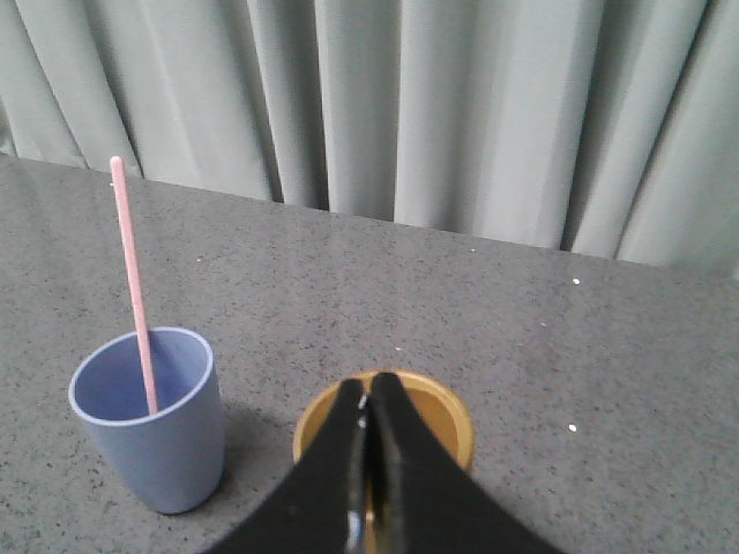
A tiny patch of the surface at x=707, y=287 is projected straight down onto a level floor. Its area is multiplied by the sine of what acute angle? Roughly 90°
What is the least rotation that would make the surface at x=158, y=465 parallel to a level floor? Roughly 82°
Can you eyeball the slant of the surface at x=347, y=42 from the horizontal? Roughly 89°
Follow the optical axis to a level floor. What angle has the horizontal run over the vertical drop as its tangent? Roughly 54°
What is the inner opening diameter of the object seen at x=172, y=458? Roughly 7 cm
